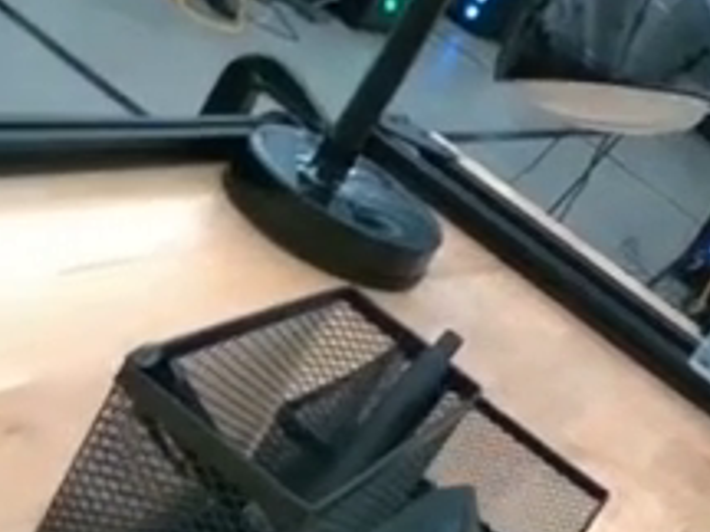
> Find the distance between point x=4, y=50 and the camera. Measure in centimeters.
294.9cm.
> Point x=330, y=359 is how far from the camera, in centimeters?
31.4cm.
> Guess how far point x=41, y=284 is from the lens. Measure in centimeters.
43.7cm.
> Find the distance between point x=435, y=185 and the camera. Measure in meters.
0.767m.
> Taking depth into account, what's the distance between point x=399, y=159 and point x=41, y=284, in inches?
15.0in.
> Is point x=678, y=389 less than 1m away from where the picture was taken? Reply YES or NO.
YES.
